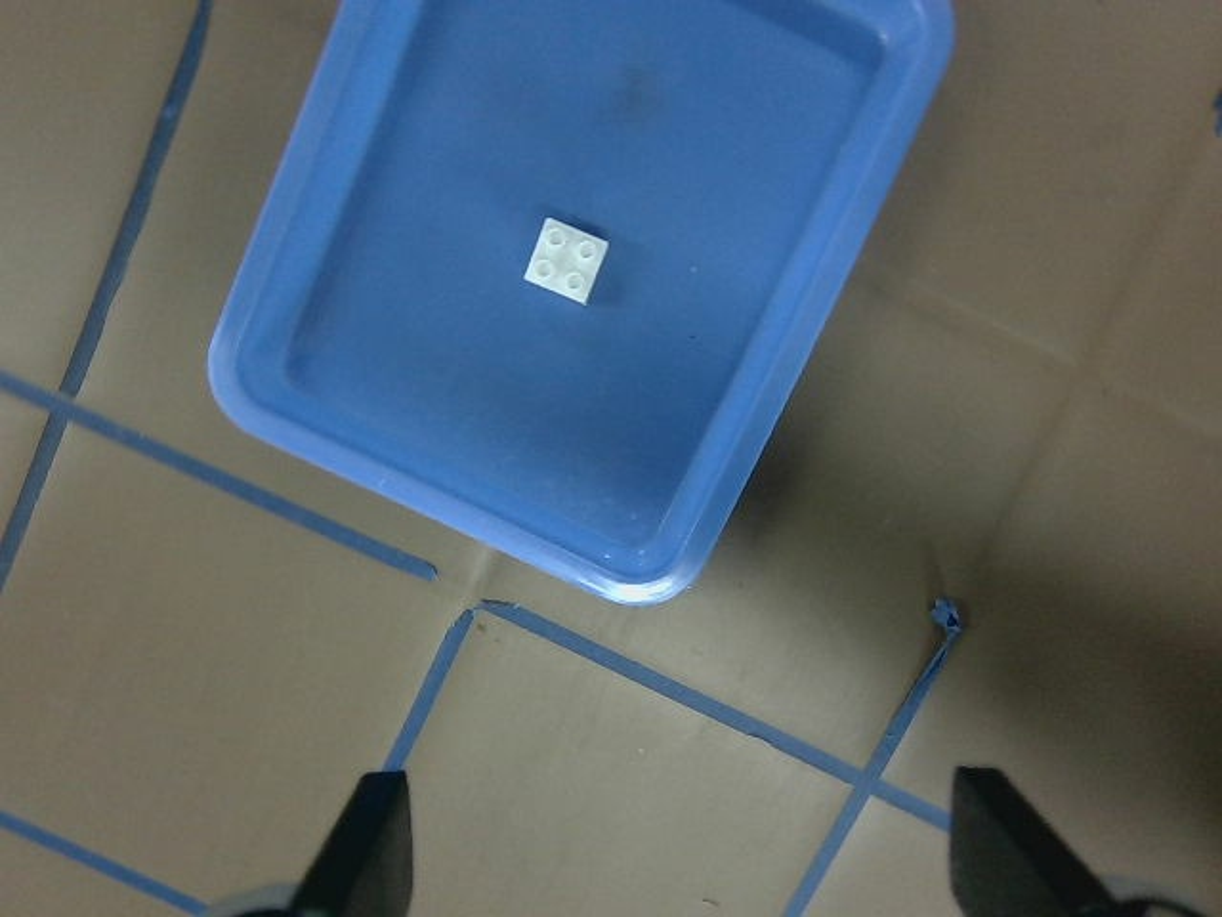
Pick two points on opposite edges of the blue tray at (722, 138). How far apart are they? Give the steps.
Real size ≈ 26.7 cm
Endpoints: (312, 84), (823, 321)
Size in pixels = √((823 - 312)² + (321 - 84)²) = 563 px
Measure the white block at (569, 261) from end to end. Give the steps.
Real size ≈ 3.3 cm
Endpoints: (535, 247), (597, 273)
Size in pixels = √((597 - 535)² + (273 - 247)²) = 67 px
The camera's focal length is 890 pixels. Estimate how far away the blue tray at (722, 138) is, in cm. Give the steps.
Distance = focal length · real size / size in pixels = 890 · 26.7 / 563 = 42.2 cm
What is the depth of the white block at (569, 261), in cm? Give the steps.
Distance = focal length · real size / size in pixels = 890 · 3.3 / 67 = 43.8 cm
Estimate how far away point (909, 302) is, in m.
0.46
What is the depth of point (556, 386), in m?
0.46
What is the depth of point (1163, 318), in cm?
45.3
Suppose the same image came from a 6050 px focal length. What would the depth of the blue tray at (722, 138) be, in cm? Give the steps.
Distance = focal length · real size / size in pixels = 6050 · 26.7 / 563 = 286.9 cm
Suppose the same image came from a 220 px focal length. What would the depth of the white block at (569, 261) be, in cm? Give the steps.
Distance = focal length · real size / size in pixels = 220 · 3.3 / 67 = 10.8 cm
